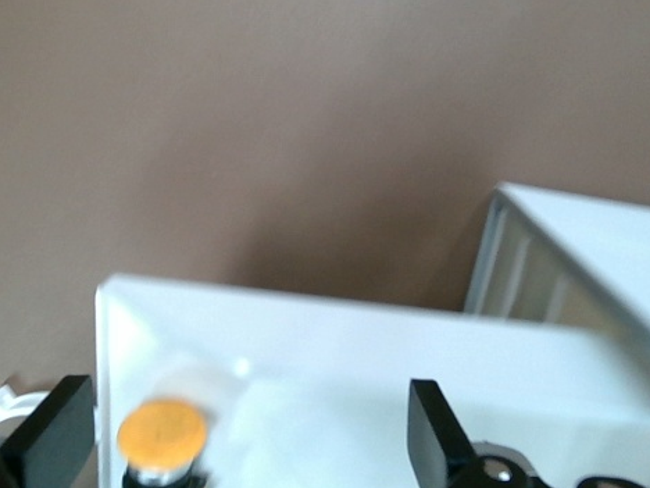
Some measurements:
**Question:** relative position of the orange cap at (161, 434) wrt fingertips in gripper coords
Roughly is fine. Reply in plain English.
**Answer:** The three-part move needed to put the fingertips on the orange cap at (161, 434) is 0.05m to the left, 0.07m down and 0.09m forward.

